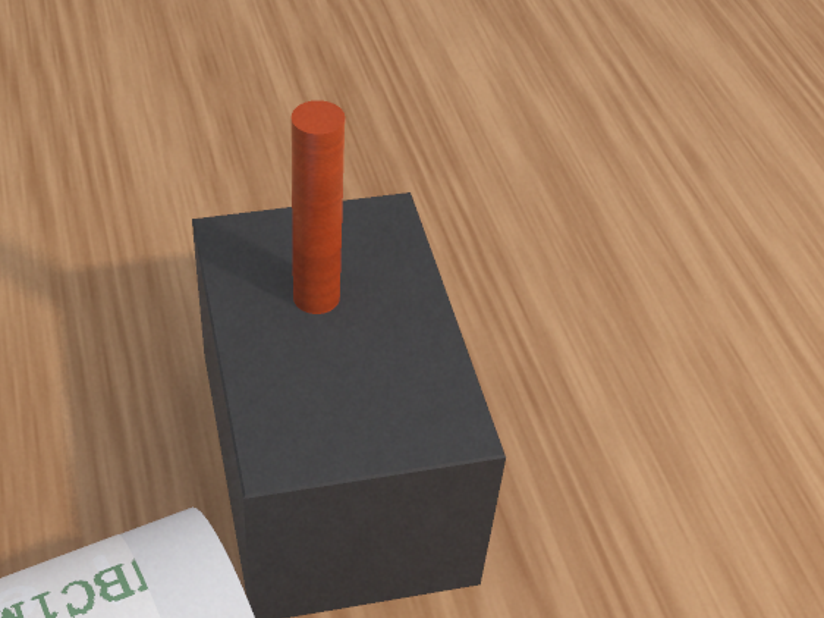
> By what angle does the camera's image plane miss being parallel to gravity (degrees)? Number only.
47
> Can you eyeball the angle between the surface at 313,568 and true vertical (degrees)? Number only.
0
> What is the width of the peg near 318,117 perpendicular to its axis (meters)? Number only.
0.01
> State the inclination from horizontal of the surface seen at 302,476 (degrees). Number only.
0
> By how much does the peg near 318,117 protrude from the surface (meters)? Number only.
0.05
